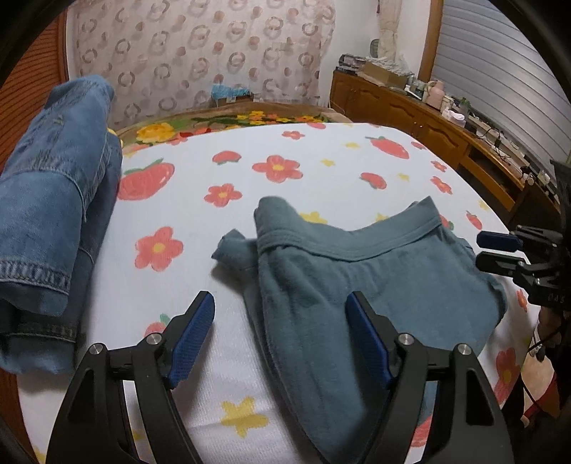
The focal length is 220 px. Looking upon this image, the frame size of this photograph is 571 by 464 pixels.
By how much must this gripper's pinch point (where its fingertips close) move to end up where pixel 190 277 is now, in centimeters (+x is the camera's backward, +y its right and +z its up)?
(-1.5, -6.2, 0.9)

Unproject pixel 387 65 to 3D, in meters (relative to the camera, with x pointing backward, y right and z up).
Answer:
(-1.256, 0.910, 1.490)

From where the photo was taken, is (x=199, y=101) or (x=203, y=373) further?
(x=199, y=101)

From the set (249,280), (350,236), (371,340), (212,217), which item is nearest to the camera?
(371,340)

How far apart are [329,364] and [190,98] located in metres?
2.024

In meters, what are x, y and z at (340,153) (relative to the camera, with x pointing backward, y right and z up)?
(-0.281, 0.084, 0.120)

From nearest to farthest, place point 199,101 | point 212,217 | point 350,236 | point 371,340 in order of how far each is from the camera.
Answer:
point 371,340 < point 350,236 < point 212,217 < point 199,101

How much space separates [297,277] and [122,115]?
2109 mm

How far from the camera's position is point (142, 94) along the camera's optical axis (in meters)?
1.258

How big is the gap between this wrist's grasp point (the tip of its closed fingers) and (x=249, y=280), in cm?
2.2

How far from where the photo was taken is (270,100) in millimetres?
1722

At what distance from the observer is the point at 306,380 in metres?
0.088

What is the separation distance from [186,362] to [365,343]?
0.078 meters

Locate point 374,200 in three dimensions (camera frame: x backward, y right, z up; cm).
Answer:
(-22.0, 10.1, 4.4)

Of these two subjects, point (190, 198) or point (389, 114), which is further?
point (389, 114)

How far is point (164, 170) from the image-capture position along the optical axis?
22.7 cm

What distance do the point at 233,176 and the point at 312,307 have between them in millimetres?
169

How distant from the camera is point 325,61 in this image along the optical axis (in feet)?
5.109

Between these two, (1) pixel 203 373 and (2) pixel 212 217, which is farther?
(2) pixel 212 217

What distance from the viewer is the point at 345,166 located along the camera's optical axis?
0.259m

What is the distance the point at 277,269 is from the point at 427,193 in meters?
0.253

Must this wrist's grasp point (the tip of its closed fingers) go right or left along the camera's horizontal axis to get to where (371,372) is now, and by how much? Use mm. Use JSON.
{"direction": "right", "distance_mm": 38}

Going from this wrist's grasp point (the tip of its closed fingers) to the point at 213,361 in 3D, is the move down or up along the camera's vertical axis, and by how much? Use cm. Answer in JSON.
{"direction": "down", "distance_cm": 3.5}

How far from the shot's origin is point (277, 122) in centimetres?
101.6

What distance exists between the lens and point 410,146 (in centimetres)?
34.4

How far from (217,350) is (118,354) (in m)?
0.063

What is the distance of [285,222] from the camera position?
131mm
